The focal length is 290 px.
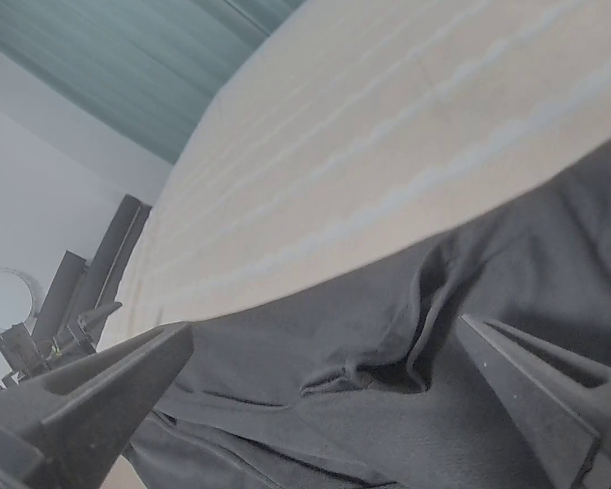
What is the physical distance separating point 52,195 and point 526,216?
267.3 cm

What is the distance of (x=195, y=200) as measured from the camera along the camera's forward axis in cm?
61.9

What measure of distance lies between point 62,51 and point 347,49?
236.8 cm

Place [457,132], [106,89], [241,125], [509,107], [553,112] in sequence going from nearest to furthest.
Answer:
[553,112] → [509,107] → [457,132] → [241,125] → [106,89]

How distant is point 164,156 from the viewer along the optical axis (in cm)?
240.6

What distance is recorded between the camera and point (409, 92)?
0.723 ft

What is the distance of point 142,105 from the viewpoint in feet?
6.171

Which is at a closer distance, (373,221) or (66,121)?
(373,221)

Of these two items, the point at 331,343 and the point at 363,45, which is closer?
the point at 331,343

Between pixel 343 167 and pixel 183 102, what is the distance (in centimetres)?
205.4

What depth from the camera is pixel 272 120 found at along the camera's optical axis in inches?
18.11

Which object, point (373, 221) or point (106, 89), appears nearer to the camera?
point (373, 221)

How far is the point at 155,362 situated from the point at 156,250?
70.4cm

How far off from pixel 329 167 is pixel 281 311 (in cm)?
13.9

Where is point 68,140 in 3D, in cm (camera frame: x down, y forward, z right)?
(-71.4, 182.5, -189.7)

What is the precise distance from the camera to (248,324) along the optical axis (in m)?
0.253

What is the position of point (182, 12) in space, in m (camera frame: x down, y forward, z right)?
(-1.265, 1.232, -0.728)

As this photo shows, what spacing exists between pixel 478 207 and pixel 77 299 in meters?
2.451

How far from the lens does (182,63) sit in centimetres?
155.0

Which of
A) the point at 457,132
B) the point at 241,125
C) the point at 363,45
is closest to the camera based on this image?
the point at 457,132

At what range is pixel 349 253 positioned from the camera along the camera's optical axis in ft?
0.676

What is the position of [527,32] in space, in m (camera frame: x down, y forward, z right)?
(-0.145, 0.140, 0.164)

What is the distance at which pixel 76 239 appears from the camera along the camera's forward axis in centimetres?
192.4
